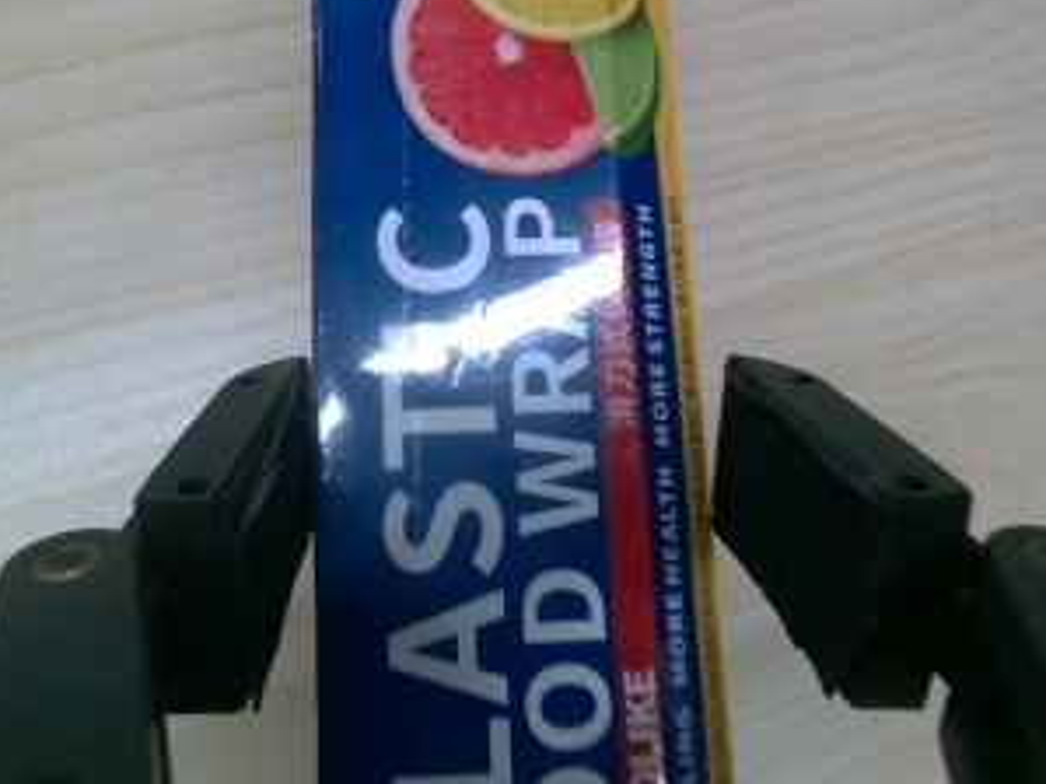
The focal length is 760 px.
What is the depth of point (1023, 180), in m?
0.176
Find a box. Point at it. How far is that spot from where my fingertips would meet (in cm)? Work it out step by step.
Where the fingertips would meet: pixel (509, 414), depth: about 11.4 cm
Box: pixel (491, 295), depth: about 9.3 cm
Ahead = object depth - fingertip depth = 9.3 - 11.4 = -2.1 cm
Right of the fingertips: about -0.4 cm
Down from the fingertips: about -1.6 cm
Distance = sqrt(ahead^2 + right^2 + down^2) = sqrt((-2.1)^2 + (-0.4)^2 + (-1.6)^2) = 2.7 cm
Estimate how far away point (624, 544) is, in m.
0.087
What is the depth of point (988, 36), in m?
0.181
